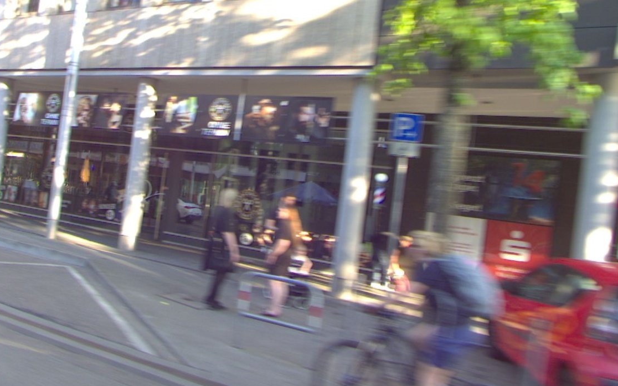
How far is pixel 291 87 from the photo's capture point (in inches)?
451

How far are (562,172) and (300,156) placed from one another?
5.71 meters

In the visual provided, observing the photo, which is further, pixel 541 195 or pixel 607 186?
pixel 541 195

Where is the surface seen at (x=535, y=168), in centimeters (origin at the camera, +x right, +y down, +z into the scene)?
(448, -47, 1183)

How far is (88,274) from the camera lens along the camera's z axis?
8978mm

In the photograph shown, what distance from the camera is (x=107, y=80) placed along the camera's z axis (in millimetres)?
12678

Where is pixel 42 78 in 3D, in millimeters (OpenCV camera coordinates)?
(-6916, -2866, 13381)

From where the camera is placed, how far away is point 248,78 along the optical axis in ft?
35.9

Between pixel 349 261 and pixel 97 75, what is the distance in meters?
7.26

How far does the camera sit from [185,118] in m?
11.6

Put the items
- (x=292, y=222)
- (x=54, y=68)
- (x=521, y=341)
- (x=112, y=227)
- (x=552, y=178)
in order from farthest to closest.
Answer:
(x=112, y=227) > (x=54, y=68) > (x=552, y=178) > (x=292, y=222) > (x=521, y=341)

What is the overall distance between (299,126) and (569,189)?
5.42 meters

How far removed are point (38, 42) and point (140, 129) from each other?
4040 mm

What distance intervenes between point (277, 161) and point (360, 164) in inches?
262

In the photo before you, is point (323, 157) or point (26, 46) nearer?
point (26, 46)

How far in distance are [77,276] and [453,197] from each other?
614cm

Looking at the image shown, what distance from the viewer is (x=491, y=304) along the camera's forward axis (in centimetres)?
387

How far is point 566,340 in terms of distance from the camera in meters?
5.43

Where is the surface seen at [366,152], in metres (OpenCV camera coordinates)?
(0.98, -0.69, 10.03)

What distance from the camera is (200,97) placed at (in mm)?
13562

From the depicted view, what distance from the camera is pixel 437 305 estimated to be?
13.2 ft

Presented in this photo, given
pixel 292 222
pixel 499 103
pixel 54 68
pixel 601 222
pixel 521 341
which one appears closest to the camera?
pixel 521 341

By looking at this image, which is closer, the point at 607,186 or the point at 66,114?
the point at 607,186
